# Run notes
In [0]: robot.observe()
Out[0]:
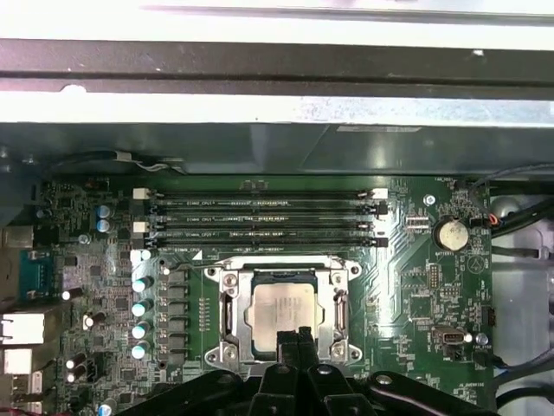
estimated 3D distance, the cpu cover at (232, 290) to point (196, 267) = 2.8 cm.
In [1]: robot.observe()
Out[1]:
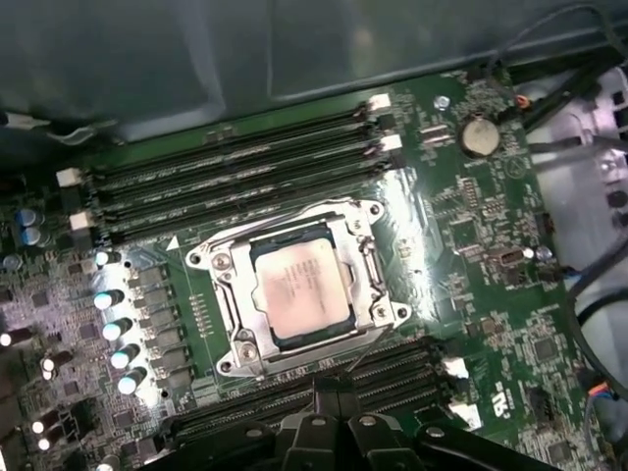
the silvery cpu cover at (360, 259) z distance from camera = 19.7 cm.
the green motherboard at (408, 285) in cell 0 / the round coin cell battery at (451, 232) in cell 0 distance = 4.5 cm.
